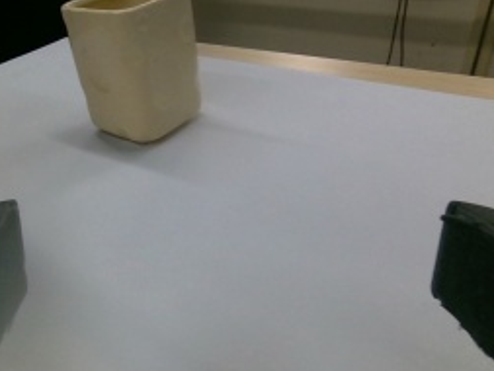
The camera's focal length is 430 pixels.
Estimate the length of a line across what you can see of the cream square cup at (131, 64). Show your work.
True span ≈ 9.5 cm
Endpoints: (81, 78), (196, 47)
Apparent span = √((196 - 81)² + (78 - 47)²) = 119 px
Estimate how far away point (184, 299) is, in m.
0.216
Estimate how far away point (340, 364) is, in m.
0.178
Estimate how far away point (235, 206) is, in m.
0.273
